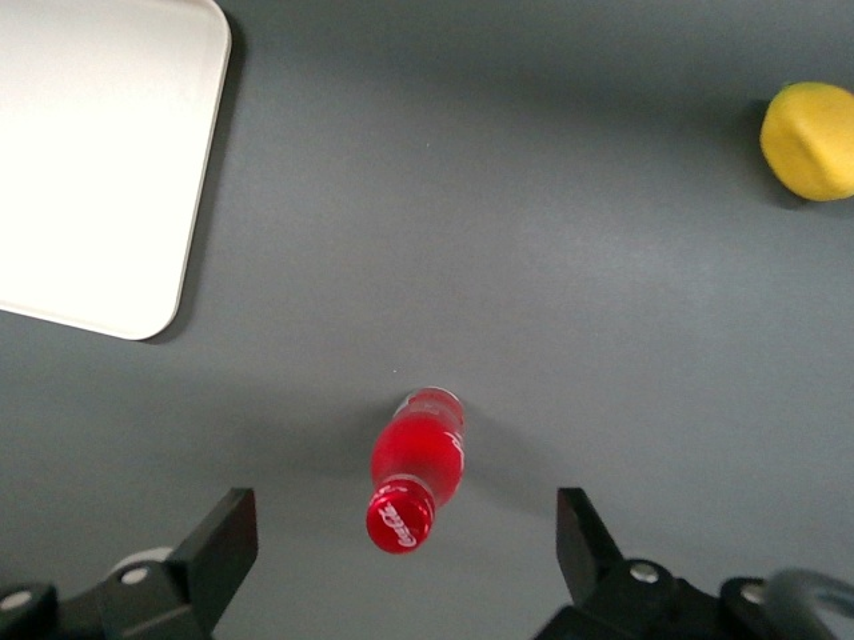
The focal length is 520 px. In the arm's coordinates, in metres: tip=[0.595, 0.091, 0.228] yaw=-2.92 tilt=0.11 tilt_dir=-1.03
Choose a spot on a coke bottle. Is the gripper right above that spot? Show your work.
Coke bottle: pixel (398, 463)
Going straight down, the gripper lands at: (428, 404)
Error right in the picture: about -0.011 m
Error up in the picture: about -0.017 m
Picture right, in the arm's axes = (cos(yaw), sin(yaw)) = (cos(-2.92), sin(-2.92)) = (-0.976, -0.220)
Picture up, in the arm's axes = (-sin(yaw), cos(yaw)) = (0.220, -0.976)
Move = error right * picture right + error up * picture up = -0.011 * (-0.976, -0.220) + (-0.017) * (0.220, -0.976) = (0.007, 0.019) m
Goal = tip + move = (0.595, 0.091) + (0.007, 0.019) = (0.602, 0.110) m
Distance to move = sqrt(0.007^2 + 0.019^2) = 0.02025 m
Lined up (within 0.02 m)? 0.02025 >= 0.02, so no
